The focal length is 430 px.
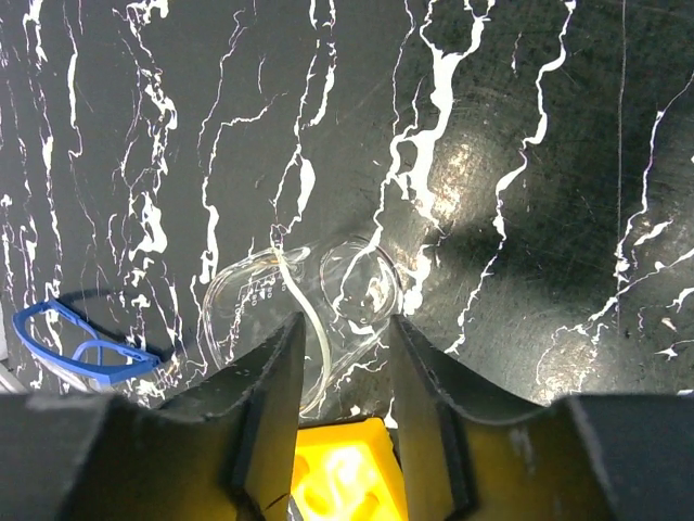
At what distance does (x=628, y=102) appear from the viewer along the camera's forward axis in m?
0.133

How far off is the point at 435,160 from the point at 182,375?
0.240 meters

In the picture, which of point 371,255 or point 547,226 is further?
point 371,255

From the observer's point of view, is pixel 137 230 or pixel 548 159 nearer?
pixel 548 159

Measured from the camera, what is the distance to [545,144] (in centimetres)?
14.8

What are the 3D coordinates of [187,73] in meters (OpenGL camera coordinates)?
(-0.088, 0.103, -0.226)

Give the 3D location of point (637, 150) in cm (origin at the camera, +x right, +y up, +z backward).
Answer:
(9.2, 3.7, -13.6)

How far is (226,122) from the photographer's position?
22.1 centimetres

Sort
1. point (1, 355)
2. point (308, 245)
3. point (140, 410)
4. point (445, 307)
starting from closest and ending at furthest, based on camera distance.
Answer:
point (140, 410)
point (445, 307)
point (308, 245)
point (1, 355)

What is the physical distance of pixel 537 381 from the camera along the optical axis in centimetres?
17.3

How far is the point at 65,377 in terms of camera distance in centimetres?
32.4

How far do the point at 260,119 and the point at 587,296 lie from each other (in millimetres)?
165

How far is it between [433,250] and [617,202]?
69 mm

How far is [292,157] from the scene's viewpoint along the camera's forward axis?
20.6cm

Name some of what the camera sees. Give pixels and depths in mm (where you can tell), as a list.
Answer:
- yellow rack (347, 482): 223 mm
- clear beaker (358, 284)
- marbled black table (521, 130): 151 mm

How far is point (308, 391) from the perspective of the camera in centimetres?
24.2

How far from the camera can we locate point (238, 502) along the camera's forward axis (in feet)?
0.205

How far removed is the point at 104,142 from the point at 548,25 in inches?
10.58
